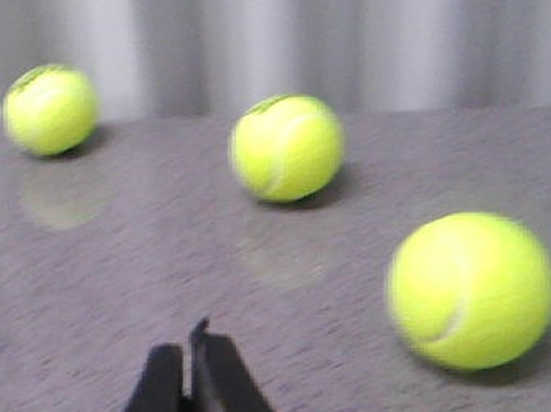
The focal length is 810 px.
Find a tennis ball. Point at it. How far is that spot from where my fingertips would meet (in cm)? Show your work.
Where the fingertips would meet: at (194, 399), depth ≈ 11.7 cm
Tennis ball: at (470, 287), depth ≈ 32.1 cm
Forward = object depth - fingertip depth = 32.1 - 11.7 = 20.4 cm
Right of the fingertips ≈ 11.1 cm
Down from the fingertips ≈ 1.1 cm
Straight-line distance = √(forward² + right² + down²) = √(20.4² + 11.1² + 1.1²) = 23.3 cm
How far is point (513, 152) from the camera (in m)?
0.539
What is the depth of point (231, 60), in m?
0.665
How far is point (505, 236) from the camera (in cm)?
33.5
